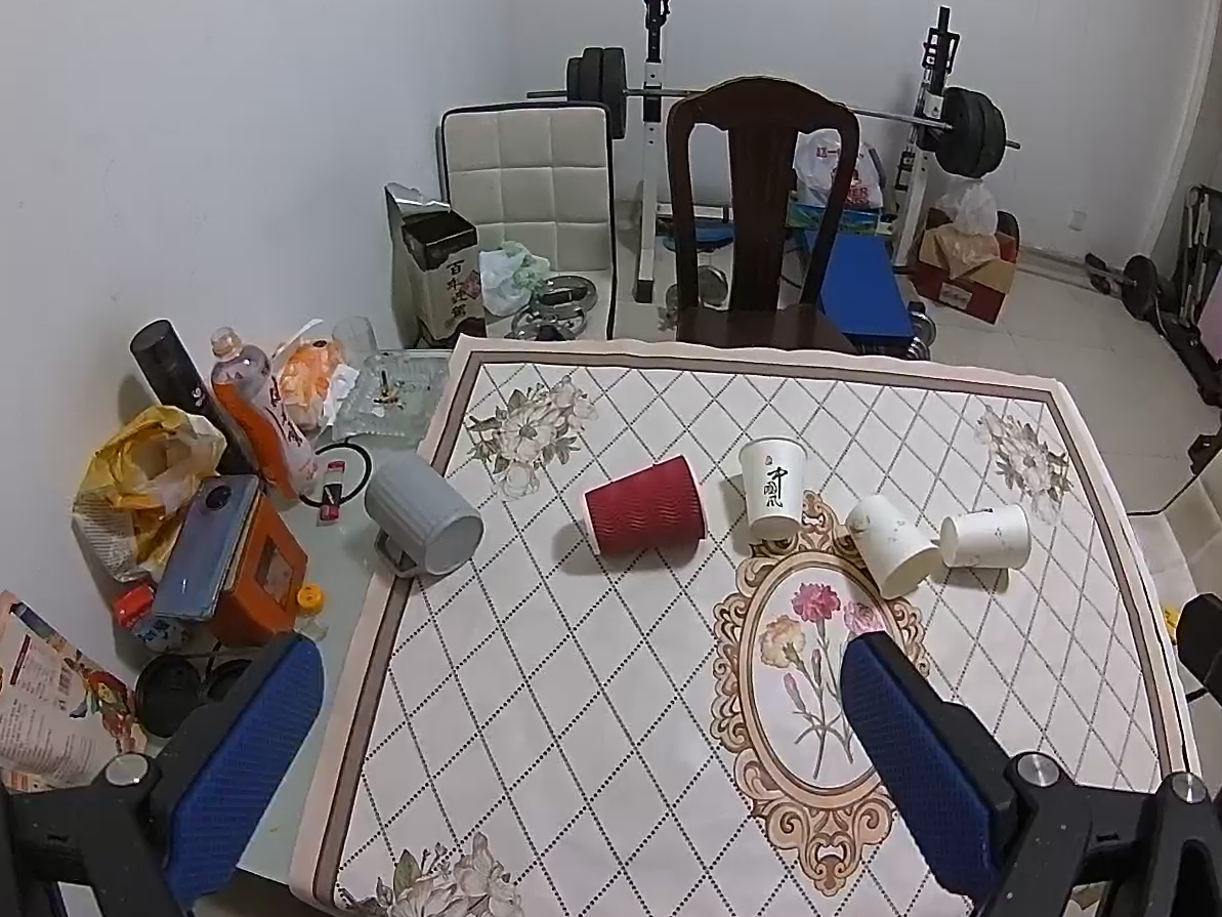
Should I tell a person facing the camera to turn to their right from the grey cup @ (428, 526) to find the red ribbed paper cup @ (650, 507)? no
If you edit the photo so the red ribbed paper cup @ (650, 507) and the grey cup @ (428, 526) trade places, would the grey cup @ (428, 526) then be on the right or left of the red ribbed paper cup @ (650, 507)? right
